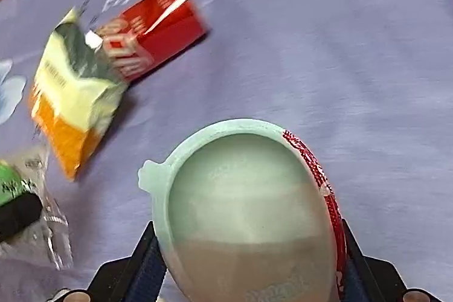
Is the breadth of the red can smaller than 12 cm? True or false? True
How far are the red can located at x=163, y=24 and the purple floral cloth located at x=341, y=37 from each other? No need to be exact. 14 cm
